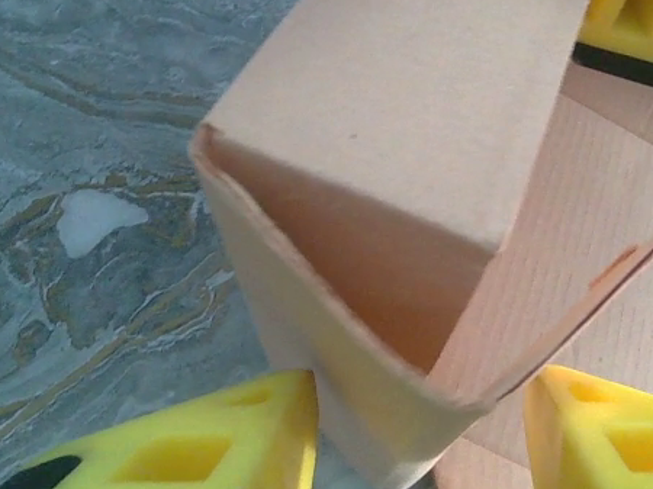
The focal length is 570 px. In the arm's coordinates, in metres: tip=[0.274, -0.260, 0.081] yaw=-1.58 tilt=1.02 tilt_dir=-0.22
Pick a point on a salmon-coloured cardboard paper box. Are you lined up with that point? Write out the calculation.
Salmon-coloured cardboard paper box: pixel (418, 205)
Going straight down, the gripper lands at: (337, 445)
Gap right in the picture ~ -0.013 m, ignoring height (the point only appears right of the landing spot because of the viewpoint)
Gap up in the picture ~ 0.014 m
Picture right, in the arm's axes = (cos(yaw), sin(yaw)) = (cos(-1.58), sin(-1.58)) = (-0.009, -1.000)
Picture up, in the arm's axes = (-sin(yaw), cos(yaw)) = (1.000, -0.009)
Move = gap right * picture right + gap up * picture up = -0.013 * (-0.009, -1.000) + 0.014 * (1.000, -0.009) = (0.014, 0.013) m
Goal = tip + move = (0.274, -0.260) + (0.014, 0.013) = (0.288, -0.247) m
Distance to move = sqrt(0.014**2 + 0.013**2) = 0.019 m
Lined up (within 0.02 m)? 0.019 < 0.02, so yes
